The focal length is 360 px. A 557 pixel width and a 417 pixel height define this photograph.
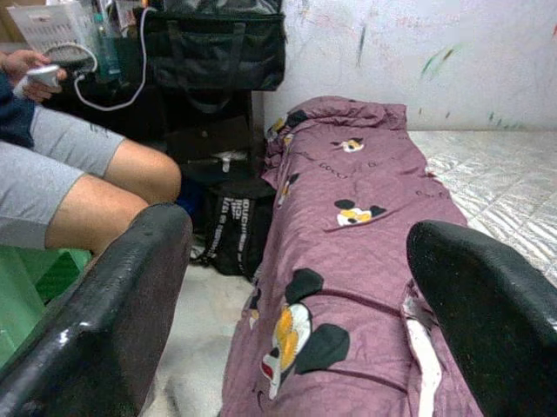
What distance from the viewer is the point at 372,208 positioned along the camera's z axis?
34.27 inches

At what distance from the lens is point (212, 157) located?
1.194m

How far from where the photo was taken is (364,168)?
106.9 centimetres

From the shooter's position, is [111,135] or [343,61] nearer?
[111,135]

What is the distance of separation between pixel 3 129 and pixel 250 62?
0.619 metres

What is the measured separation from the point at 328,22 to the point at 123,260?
145.1 centimetres

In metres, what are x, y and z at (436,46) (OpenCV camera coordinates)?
(0.593, -0.625, 1.348)

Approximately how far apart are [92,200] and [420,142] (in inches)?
45.45

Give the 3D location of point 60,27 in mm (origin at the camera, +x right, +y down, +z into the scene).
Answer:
(-703, -581, 1122)

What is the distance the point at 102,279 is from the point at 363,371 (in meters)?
0.465

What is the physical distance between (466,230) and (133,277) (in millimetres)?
73

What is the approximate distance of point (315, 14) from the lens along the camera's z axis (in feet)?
4.279

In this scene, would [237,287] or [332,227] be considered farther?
[237,287]

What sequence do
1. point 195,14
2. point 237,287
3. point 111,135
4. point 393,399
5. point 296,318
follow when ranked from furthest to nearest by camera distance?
point 237,287 > point 195,14 > point 111,135 > point 296,318 > point 393,399

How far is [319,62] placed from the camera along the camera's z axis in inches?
54.35

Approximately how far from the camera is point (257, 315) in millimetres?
1010

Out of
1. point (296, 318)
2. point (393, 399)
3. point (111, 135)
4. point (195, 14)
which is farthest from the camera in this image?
point (195, 14)

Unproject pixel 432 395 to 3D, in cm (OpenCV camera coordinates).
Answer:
(16.9, 20.8, 39.4)

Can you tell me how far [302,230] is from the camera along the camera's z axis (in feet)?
2.625

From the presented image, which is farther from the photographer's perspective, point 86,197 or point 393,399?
point 86,197

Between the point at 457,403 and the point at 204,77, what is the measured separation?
954mm

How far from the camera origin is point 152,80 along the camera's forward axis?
1.032 meters

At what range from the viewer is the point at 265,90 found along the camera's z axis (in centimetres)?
107.8
